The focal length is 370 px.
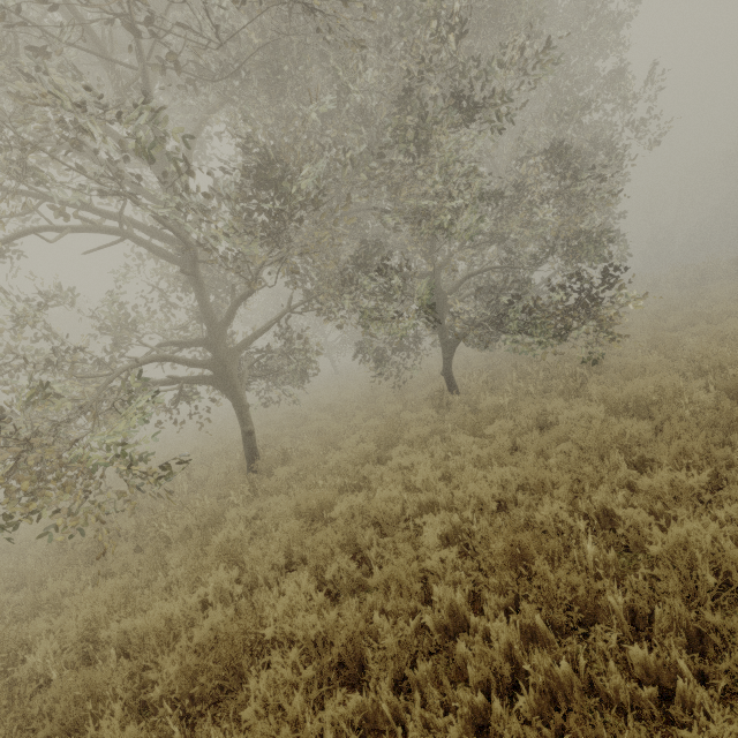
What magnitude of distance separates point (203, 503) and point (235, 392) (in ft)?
10.0

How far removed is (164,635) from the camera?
4.02m

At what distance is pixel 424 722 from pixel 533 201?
10698 millimetres

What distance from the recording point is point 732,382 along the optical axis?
602 cm

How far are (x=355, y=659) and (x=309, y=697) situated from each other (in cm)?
48

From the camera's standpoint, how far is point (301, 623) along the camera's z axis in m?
3.46

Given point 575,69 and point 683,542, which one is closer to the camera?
point 683,542

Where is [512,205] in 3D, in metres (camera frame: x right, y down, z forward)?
(3.76, -4.27, 9.66)

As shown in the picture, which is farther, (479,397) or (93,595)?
(479,397)

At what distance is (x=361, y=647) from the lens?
3.28 metres

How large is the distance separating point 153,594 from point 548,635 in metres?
4.90

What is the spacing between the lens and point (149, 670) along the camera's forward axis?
12.3 ft

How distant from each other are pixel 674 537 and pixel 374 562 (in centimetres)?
313

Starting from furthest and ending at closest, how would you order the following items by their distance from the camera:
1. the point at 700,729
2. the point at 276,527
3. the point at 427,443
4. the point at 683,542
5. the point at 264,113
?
the point at 264,113 > the point at 427,443 > the point at 276,527 > the point at 683,542 > the point at 700,729

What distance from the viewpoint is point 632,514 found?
4.07m

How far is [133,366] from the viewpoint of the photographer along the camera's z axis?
25.2 feet

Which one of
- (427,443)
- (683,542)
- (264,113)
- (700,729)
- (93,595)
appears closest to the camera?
(700,729)

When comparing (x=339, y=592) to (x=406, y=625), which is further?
(x=339, y=592)

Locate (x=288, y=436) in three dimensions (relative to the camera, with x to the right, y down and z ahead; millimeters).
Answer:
(-2672, 2249, 12305)

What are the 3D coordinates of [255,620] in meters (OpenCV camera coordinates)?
(-1.19, 2.64, 3.87)

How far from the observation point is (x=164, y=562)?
593cm

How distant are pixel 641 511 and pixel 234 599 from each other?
15.4ft

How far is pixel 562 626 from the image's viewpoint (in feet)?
10.1
